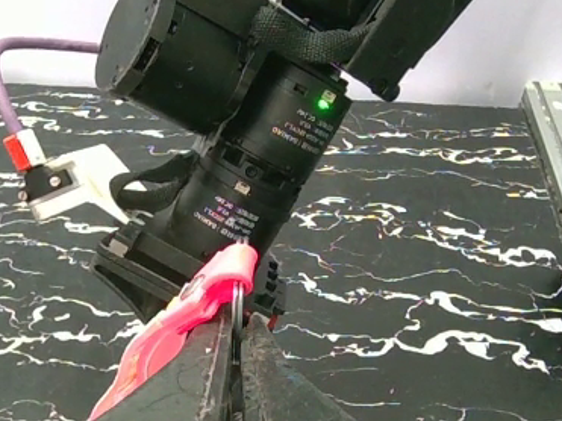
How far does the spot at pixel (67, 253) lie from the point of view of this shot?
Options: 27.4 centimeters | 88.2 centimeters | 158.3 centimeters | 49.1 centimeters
49.1 centimeters
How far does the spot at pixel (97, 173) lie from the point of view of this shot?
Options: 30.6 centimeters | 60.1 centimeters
30.6 centimeters
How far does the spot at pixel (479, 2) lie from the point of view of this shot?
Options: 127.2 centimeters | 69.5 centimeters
69.5 centimeters
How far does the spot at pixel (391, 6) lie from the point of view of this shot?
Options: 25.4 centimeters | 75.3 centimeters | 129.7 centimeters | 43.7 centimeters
25.4 centimeters
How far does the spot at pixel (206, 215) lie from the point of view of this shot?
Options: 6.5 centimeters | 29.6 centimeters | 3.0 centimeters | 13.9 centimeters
29.6 centimeters
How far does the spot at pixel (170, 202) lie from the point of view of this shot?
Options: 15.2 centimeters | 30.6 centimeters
30.6 centimeters
